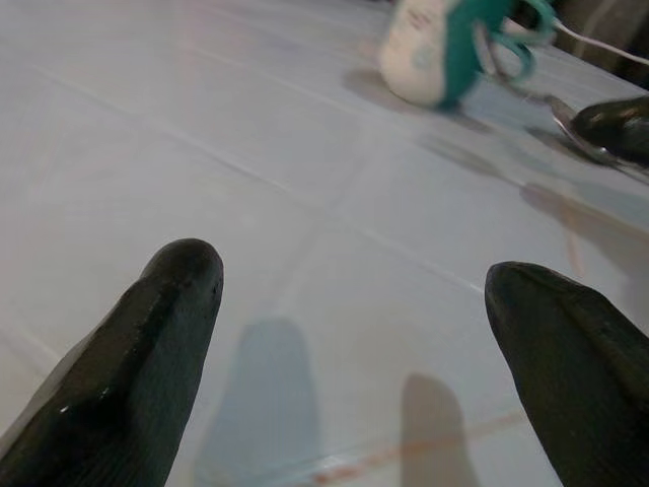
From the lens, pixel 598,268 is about 18 centimetres away.
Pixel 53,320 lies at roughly 11 centimetres from the camera.
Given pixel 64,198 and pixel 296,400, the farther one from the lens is pixel 64,198.
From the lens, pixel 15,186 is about 15 centimetres away.
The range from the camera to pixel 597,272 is 18 centimetres.
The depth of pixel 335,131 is 24 centimetres.
